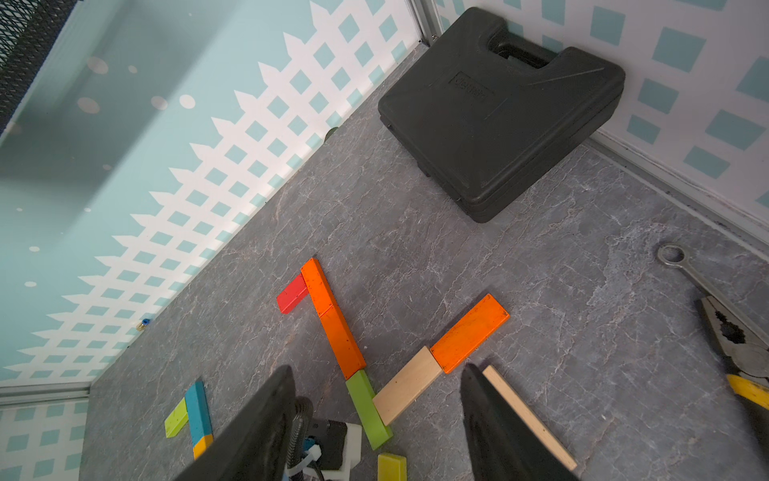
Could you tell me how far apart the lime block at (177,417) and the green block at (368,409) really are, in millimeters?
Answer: I get 392 millimeters.
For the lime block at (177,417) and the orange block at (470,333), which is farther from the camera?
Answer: Probably the lime block.
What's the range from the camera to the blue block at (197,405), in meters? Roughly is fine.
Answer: It's roughly 0.46 meters from the lens.
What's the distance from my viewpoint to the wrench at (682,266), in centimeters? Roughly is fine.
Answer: The depth is 23 centimeters.
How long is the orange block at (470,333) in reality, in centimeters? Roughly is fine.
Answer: 9 centimeters or so.
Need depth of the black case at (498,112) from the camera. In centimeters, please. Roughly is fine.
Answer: About 30 centimeters.
